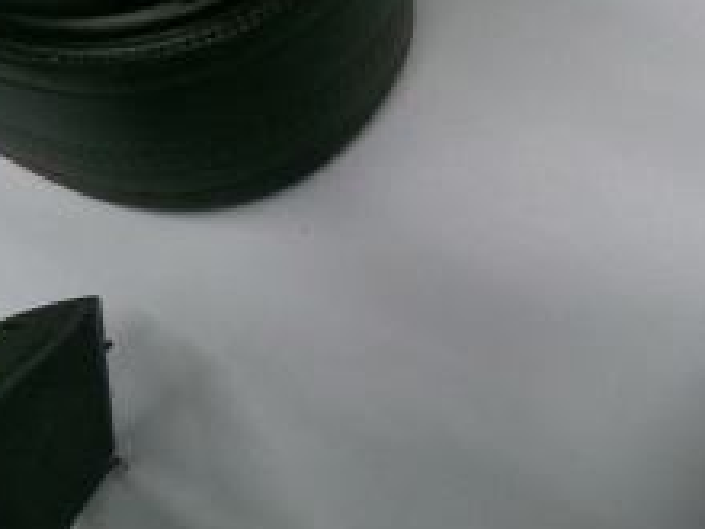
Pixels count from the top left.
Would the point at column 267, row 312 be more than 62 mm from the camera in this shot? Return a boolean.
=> True
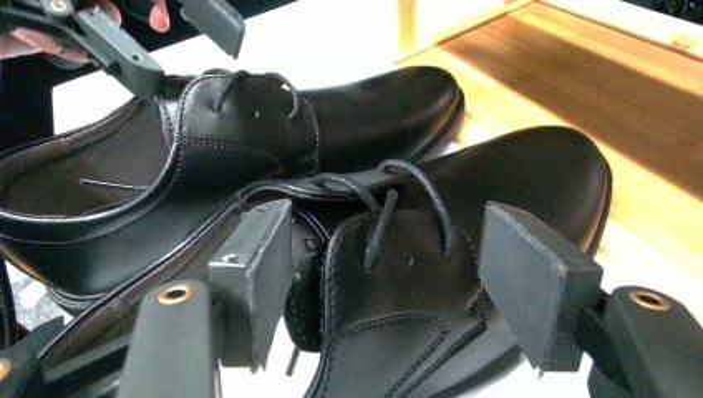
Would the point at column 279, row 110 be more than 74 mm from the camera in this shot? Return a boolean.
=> True
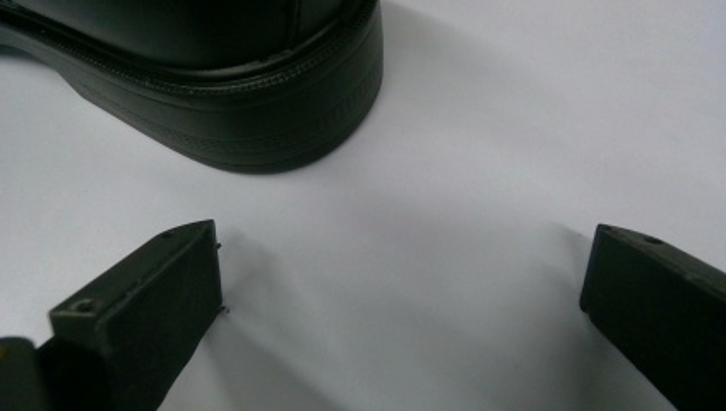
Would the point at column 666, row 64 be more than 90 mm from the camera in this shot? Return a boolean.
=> True
